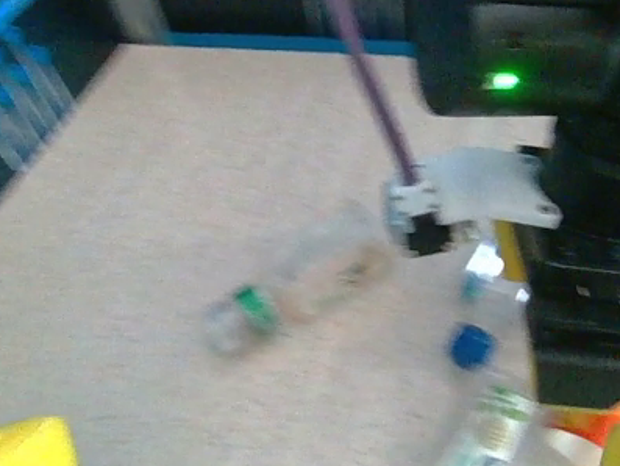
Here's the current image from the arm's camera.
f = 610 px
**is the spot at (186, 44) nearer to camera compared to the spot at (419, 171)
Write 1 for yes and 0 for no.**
0

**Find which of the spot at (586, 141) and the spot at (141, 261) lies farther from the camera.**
The spot at (141, 261).

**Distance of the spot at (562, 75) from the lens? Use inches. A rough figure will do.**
~8 inches.

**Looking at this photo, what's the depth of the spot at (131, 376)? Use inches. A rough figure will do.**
~20 inches.

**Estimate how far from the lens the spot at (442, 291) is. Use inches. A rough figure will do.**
~20 inches.

